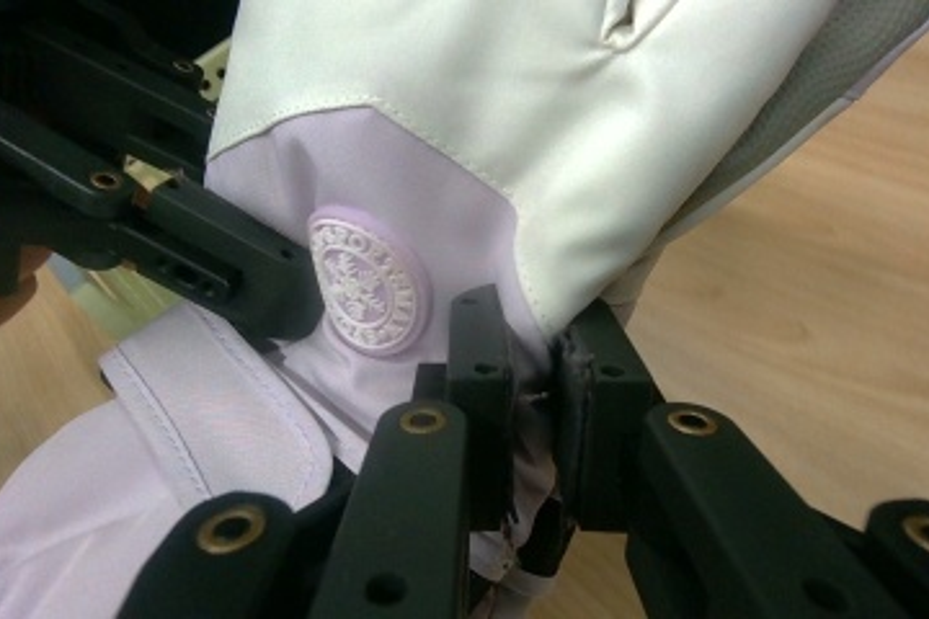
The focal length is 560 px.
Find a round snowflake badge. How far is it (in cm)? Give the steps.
Pixel: (367, 272)
Endpoints: (351, 210), (391, 351)
Size in the image = √((391 − 351)² + (351 − 210)²) = 147 px
Actual size ≈ 2.5 cm
Depth = focal length × actual size / size in the image = 560 × 2.5 / 147 = 9.5 cm
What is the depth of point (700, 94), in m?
0.073
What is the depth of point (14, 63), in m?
0.130
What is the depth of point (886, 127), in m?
0.312
